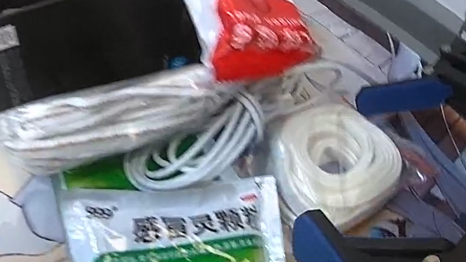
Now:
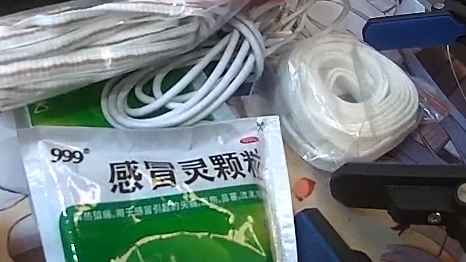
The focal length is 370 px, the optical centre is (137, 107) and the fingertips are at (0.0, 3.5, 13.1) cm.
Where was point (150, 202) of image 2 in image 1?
[166, 249]
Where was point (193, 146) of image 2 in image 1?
[202, 204]
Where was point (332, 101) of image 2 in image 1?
[317, 174]
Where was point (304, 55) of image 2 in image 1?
[296, 129]
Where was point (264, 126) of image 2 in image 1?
[261, 185]
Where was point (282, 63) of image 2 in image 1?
[277, 134]
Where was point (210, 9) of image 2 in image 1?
[216, 89]
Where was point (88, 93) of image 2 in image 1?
[113, 158]
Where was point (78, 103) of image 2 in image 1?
[105, 165]
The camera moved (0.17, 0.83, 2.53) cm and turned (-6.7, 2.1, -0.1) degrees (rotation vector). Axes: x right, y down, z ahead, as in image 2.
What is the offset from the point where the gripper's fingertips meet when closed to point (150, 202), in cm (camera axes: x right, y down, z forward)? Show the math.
Same point in image 1: (166, 249)
Lens distortion: small
Without the rotation = (166, 249) rotated by (6.7, -2.1, 0.1) degrees = (151, 201)
Parallax in x = 151 − 150 = 1 px, too small to triangulate
Depth ≈ 9.8 cm
Right of the camera = (x − centre x) × depth / focal length = (150 − 137) × 9.8 / 370 = 0.3 cm
Down from the camera = (y − centre y) × depth / focal length = (202 − 107) × 9.8 / 370 = 2.5 cm
From the fingertips = (right, down, depth) − fingertips = (0.3, 2.5, 9.8) − (0.0, 3.5, 13.1) = (0.3, -1.0, -3.3) cm
Between the fingers? maybe
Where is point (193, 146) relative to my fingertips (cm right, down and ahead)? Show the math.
Same point in image 1: (202, 204)
Lens distortion: too large to triangulate
Depth ≈ 11.1 cm
Right of the camera = (x − centre x) × depth / focal length = (193 − 137) × 11.1 / 370 = 1.7 cm
Down from the camera = (y − centre y) × depth / focal length = (146 − 107) × 11.1 / 370 = 1.2 cm
From the fingertips = (right, down, depth) − fingertips = (1.7, 1.2, 11.1) − (0.0, 3.5, 13.1) = (1.7, -2.3, -2.0) cm
Between the fingers? no
